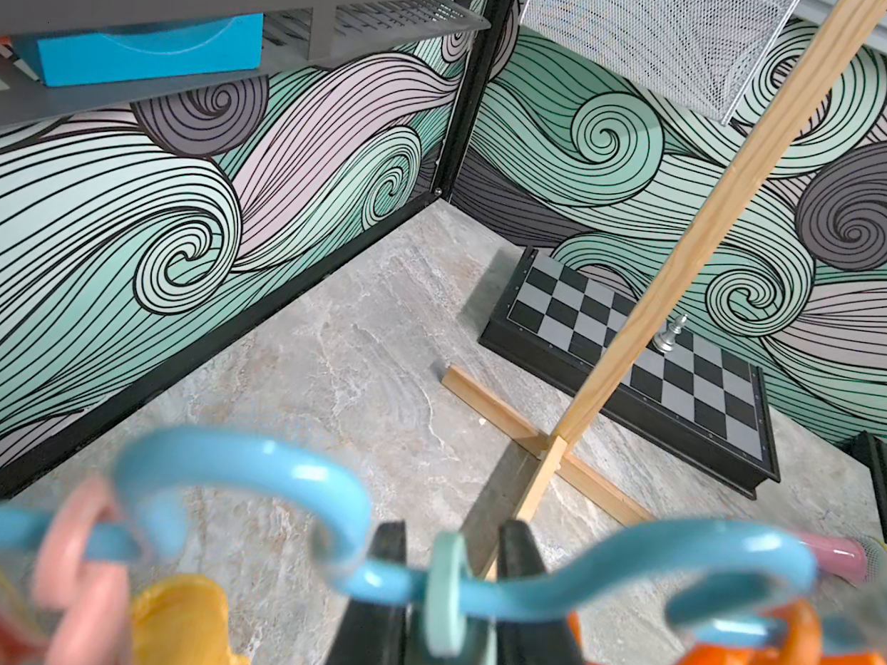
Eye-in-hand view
**Question:** What is the depth value of the teal clip?
a) 6 cm
b) 26 cm
c) 13 cm
**Answer:** a

